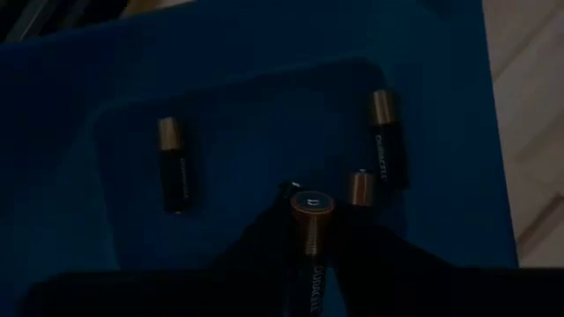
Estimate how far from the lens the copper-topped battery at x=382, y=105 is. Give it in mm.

135 mm

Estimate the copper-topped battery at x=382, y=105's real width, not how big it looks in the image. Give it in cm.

1 cm

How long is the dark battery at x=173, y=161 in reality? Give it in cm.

5 cm

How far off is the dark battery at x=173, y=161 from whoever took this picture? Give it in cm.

15 cm

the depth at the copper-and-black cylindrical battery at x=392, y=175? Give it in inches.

5 in

